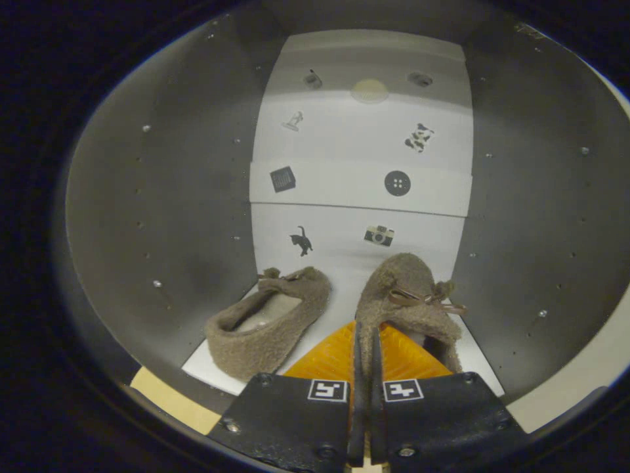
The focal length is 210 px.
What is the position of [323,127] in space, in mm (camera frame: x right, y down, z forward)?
(1, -87, 133)

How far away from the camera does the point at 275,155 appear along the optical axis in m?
0.145

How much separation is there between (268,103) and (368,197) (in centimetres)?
11.6

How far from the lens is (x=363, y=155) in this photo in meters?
0.133

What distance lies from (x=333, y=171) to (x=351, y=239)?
56 mm

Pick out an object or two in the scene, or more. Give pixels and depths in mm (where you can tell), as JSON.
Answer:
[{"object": "white cabinet floor", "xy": [343, 275]}, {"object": "open shoe cabinet", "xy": [166, 196]}, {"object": "tan strip", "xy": [166, 398]}, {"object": "white back wall", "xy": [362, 144], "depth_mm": 131}]

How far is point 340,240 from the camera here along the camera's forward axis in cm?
15.4

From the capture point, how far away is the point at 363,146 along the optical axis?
5.18 inches

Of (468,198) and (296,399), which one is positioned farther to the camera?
(468,198)

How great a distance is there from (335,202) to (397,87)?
11.1 centimetres

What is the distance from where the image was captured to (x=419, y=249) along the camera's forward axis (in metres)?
0.142

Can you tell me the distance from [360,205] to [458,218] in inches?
2.88

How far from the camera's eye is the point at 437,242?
0.138m

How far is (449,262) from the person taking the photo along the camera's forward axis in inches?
5.52

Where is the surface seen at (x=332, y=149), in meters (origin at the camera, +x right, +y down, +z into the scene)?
(0.009, -0.068, 0.136)

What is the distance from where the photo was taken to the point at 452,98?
0.102 metres
